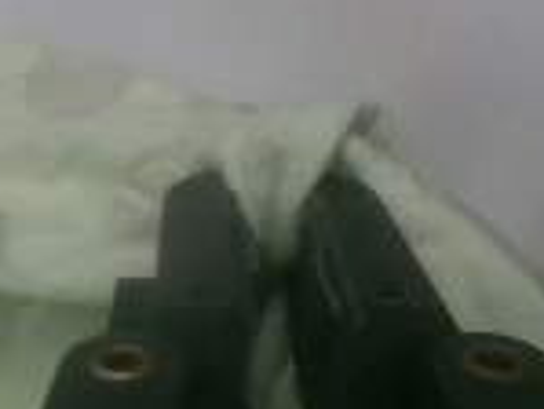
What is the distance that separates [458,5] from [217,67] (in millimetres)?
75

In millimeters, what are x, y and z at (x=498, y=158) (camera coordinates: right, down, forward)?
(53, -11, 193)

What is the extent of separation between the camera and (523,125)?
20.1cm

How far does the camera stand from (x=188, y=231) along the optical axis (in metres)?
0.091

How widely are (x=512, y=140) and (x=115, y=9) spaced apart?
10.9 centimetres

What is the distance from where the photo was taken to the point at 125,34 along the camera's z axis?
0.206m

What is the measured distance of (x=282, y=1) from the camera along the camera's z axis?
0.222 meters

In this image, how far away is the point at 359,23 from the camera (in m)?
0.220

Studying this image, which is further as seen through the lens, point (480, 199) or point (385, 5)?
point (385, 5)

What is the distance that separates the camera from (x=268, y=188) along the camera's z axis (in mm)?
100

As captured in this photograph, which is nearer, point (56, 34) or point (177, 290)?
point (177, 290)

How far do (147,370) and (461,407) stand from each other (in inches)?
1.01

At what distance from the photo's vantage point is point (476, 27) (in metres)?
0.224

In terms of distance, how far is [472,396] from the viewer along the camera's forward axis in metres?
0.066

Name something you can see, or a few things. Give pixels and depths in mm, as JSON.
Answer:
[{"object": "cloth", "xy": [16, 228], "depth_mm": 134}]

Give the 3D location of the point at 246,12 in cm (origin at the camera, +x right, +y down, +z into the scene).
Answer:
(-0.7, -5.3, 21.7)

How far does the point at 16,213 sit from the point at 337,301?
0.077 m
